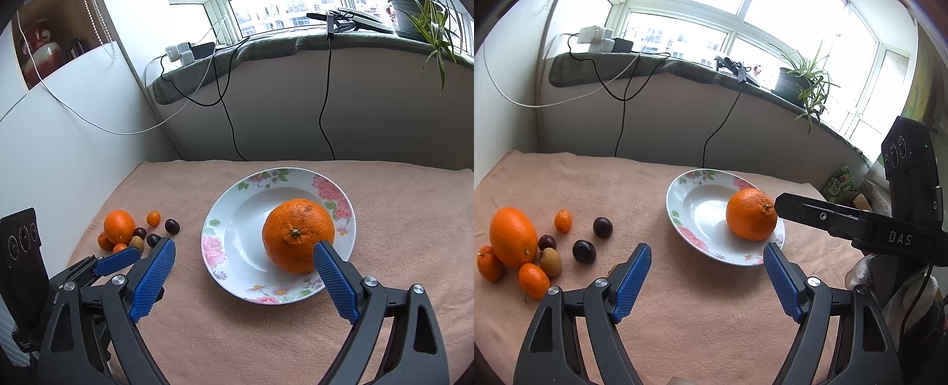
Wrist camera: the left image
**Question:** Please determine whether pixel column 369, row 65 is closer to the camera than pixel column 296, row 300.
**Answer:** no

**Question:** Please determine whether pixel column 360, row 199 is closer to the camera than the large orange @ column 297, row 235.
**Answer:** no

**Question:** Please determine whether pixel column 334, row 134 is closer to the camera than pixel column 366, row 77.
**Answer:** no

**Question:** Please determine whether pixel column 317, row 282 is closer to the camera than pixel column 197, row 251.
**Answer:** yes

